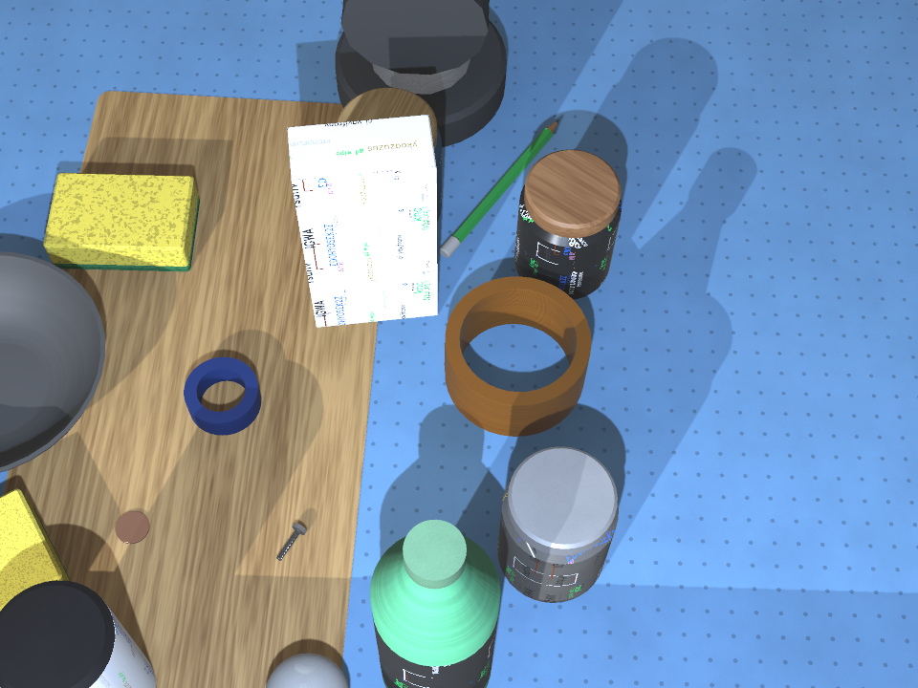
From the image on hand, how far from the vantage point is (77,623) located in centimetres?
69.2

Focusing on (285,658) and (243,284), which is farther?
(243,284)

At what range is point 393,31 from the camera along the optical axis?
88.7 centimetres

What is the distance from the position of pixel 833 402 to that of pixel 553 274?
0.207 m

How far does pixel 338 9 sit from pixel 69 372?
0.368 metres

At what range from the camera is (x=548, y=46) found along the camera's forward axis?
1.038 meters

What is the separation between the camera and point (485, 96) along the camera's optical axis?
0.970 meters

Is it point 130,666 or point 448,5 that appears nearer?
point 130,666

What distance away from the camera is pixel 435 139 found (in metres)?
0.875

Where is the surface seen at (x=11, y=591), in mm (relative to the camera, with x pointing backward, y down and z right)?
(-789, 147, -266)

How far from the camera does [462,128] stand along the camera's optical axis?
97.4 centimetres

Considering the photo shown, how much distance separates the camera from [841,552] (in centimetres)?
84.4

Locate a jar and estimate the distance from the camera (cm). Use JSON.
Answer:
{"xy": [568, 222], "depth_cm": 84.7}

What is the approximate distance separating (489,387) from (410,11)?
0.252m

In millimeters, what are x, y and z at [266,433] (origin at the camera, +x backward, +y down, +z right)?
(-878, 59, -127)

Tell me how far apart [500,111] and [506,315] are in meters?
0.185

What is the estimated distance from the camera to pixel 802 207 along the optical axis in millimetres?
969
